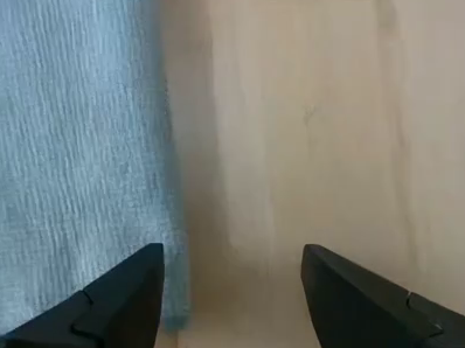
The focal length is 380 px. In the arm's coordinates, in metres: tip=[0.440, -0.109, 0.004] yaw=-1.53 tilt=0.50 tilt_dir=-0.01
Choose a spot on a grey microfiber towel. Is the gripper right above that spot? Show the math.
Grey microfiber towel: pixel (4, 182)
Going straight down, the gripper lands at: (236, 262)
Error right in the picture ≈ -0.073 m
Error up in the picture ≈ 0.025 m
Picture right, in the arm's axes = (cos(yaw), sin(yaw)) = (cos(-1.53), sin(-1.53)) = (0.041, -0.999)
Picture up, in the arm's axes = (-sin(yaw), cos(yaw)) = (0.999, 0.041)
Move = error right · picture right + error up · picture up = -0.073 · (0.041, -0.999) + 0.025 · (0.999, 0.041) = (0.022, 0.074) m
New position = tip + move = (0.440, -0.109) + (0.022, 0.074) = (0.462, -0.035) m
Distance to move = √(0.022² + 0.074²) = 0.077 m
Lined up (within 0.02 m)? 0.077 ≥ 0.02, so no
